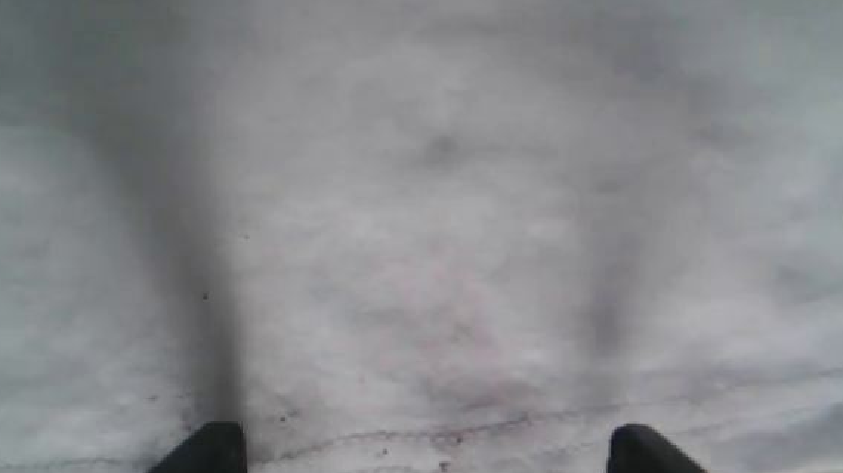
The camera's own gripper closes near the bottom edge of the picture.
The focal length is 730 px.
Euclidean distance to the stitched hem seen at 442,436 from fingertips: 2.2 centimetres
